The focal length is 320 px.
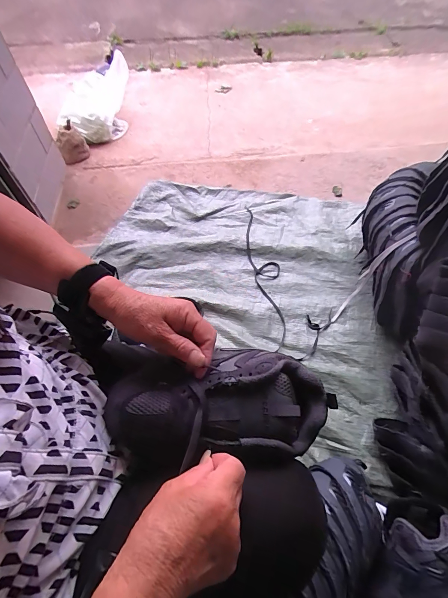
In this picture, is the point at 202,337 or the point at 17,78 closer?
the point at 202,337

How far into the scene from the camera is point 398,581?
18.38 inches

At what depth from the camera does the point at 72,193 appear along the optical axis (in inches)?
42.12

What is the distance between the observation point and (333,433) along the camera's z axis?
0.69m

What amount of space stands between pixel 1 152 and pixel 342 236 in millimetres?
921

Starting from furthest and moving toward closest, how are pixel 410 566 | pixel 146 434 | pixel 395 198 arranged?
pixel 395 198 > pixel 410 566 > pixel 146 434

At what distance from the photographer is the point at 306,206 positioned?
1044 mm

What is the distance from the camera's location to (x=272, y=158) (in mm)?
1228

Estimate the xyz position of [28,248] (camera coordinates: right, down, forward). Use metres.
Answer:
(-0.202, -0.052, 0.331)

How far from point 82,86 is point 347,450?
156.3cm

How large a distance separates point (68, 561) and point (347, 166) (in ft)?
4.29

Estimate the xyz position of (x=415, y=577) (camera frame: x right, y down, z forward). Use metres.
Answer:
(0.264, 0.383, 0.443)

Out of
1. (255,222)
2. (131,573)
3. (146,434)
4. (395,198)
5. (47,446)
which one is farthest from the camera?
(255,222)

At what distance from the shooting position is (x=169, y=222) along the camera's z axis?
3.225 feet

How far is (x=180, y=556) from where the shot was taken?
0.733ft

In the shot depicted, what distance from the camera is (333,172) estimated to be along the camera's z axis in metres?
1.15

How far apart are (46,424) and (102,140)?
1242 millimetres

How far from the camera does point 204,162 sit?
1.19 m

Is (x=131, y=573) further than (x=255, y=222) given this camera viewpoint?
No

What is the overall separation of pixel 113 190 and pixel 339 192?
30.34 inches

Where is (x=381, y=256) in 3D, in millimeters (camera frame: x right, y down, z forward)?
(378, -101, 770)

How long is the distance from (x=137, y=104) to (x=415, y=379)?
4.761 feet

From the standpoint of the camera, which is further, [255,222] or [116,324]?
[255,222]
